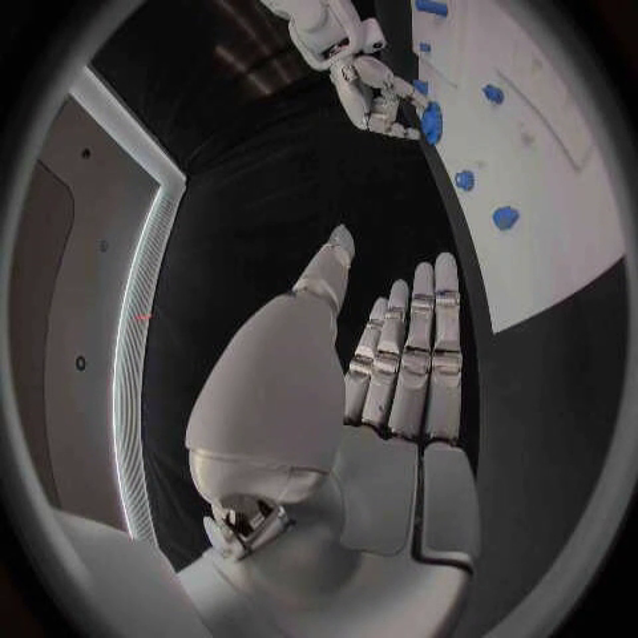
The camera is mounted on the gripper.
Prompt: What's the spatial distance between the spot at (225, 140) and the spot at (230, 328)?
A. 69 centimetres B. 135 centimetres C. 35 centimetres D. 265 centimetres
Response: B

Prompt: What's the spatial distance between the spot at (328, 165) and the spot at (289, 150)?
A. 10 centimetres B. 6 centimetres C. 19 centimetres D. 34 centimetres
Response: D

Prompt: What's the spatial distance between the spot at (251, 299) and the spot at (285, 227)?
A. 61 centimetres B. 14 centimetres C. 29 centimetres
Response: C

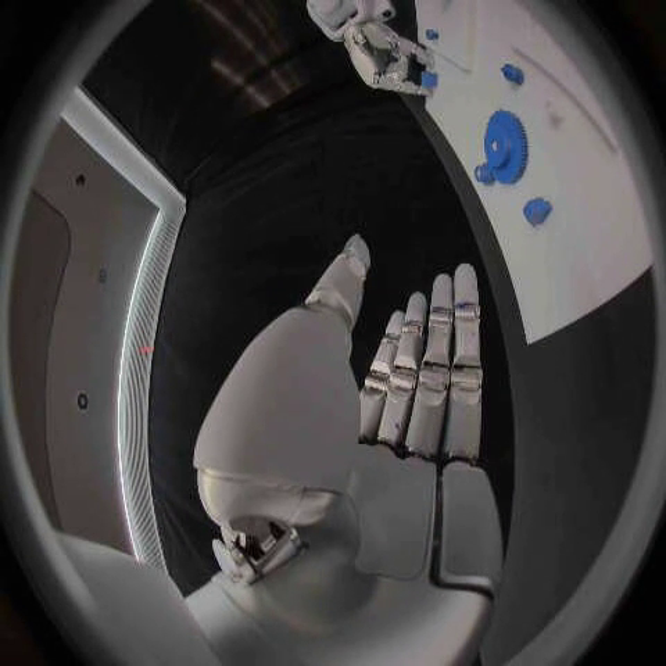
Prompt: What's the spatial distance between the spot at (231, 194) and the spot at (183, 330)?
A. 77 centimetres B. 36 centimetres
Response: A

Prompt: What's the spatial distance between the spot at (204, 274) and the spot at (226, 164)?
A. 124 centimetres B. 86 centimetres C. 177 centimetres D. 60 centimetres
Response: B

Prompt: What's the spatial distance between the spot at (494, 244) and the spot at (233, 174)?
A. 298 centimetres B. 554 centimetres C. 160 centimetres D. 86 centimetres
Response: C

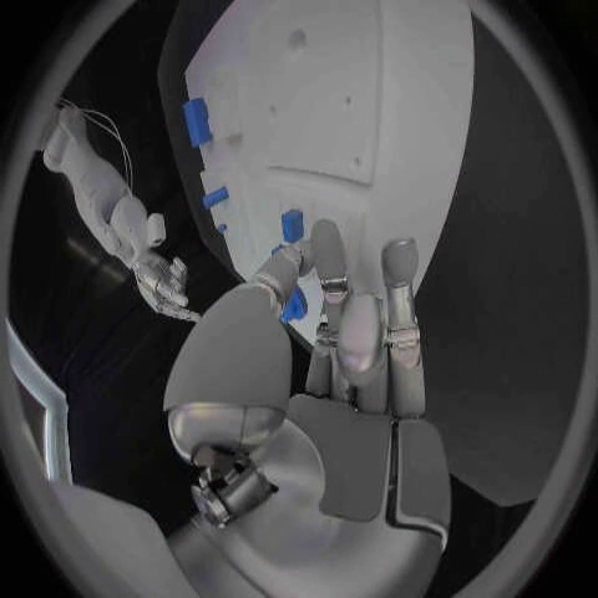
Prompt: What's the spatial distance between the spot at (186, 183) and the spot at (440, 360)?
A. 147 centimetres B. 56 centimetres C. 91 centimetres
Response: B

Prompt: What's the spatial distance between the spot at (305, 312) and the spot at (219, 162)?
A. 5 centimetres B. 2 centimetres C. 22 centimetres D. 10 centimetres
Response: C

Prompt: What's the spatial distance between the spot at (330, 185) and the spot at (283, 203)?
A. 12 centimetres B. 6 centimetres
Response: B

